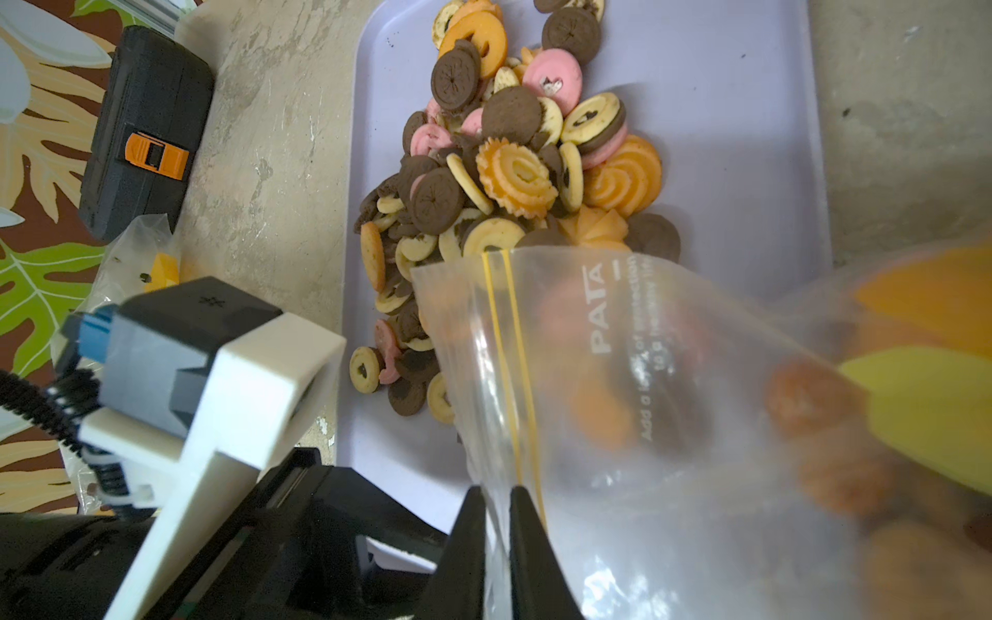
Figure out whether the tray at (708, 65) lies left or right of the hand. right
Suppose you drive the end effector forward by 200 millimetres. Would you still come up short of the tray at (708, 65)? no
